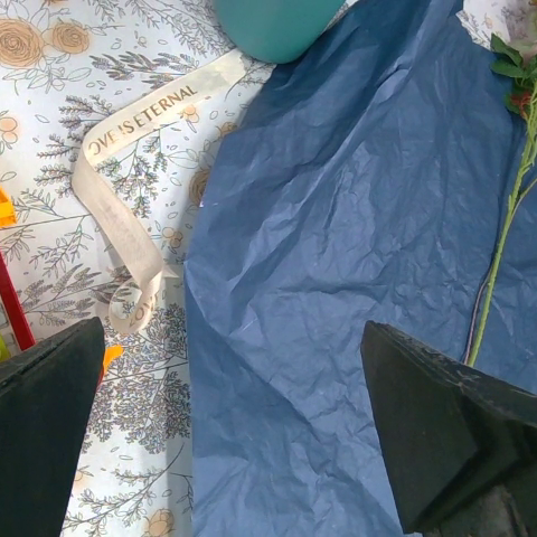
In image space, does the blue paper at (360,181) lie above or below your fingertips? above
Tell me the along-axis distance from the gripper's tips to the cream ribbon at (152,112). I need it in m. 0.261
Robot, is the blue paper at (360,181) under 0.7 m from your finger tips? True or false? true
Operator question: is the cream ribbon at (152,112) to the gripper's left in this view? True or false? true
